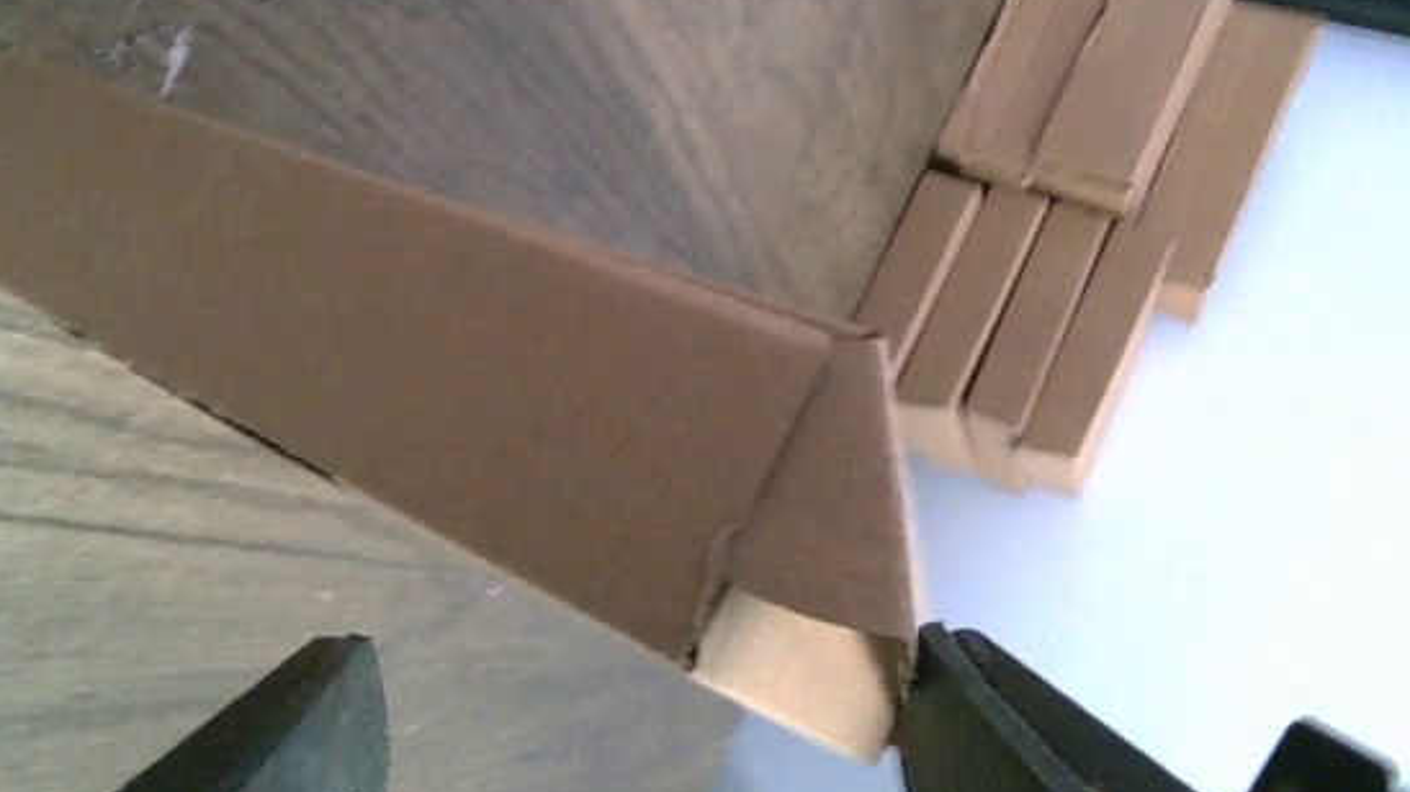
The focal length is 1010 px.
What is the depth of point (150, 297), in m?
0.119
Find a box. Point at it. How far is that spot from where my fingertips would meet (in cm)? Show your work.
Where the fingertips would meet: at (647, 689), depth ≈ 9.5 cm
Box: at (657, 443), depth ≈ 9.3 cm
Ahead = object depth - fingertip depth = 9.3 - 9.5 = -0.2 cm
Right of the fingertips ≈ 0.1 cm
Down from the fingertips ≈ -2.4 cm
Distance = √(ahead² + right² + down²) = √((-0.2)² + 0.1² + (-2.4)²) = 2.4 cm
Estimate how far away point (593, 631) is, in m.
0.413
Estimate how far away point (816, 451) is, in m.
0.089
